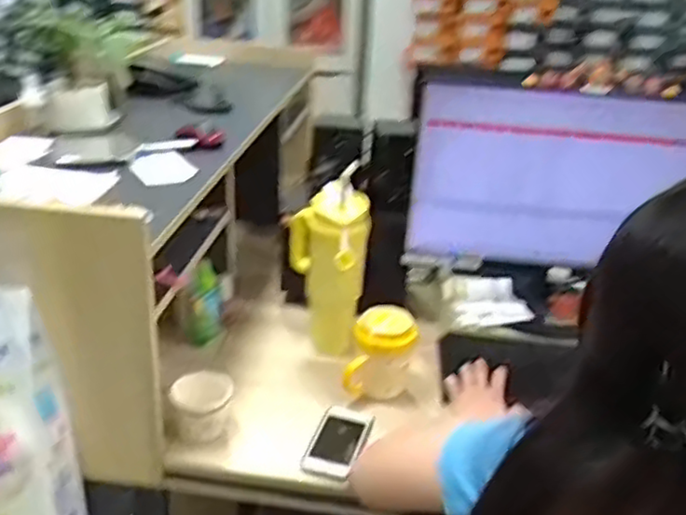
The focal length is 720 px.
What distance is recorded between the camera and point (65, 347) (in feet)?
2.984

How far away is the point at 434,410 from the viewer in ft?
3.581

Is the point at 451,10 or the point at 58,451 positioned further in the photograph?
the point at 451,10

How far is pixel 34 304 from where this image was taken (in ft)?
2.873

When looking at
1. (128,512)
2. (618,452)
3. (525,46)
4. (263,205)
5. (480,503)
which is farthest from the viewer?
(525,46)

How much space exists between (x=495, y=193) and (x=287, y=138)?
490 mm

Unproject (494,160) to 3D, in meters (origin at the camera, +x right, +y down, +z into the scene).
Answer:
(0.250, -0.161, 1.191)

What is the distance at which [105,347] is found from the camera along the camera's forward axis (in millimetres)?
906

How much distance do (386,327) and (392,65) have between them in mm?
1950

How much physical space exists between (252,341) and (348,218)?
300 millimetres

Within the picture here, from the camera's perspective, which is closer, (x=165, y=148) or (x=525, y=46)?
(x=165, y=148)

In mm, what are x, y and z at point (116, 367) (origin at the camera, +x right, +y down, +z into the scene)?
(-289, 140, 914)

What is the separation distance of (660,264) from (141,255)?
0.549m

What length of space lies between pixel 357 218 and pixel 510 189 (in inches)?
12.33

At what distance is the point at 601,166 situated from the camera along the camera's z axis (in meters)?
1.123

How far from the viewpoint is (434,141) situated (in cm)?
120.1

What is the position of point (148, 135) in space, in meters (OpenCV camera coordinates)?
(-0.386, -0.242, 1.422)

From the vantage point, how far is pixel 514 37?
8.003ft

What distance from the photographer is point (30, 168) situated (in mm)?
1001

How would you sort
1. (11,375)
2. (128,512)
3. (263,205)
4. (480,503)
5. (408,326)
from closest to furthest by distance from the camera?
(480,503) < (11,375) < (128,512) < (408,326) < (263,205)

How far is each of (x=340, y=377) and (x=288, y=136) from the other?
0.594 m

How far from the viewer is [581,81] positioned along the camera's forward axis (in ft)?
3.419

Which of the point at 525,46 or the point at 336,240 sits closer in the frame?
the point at 336,240
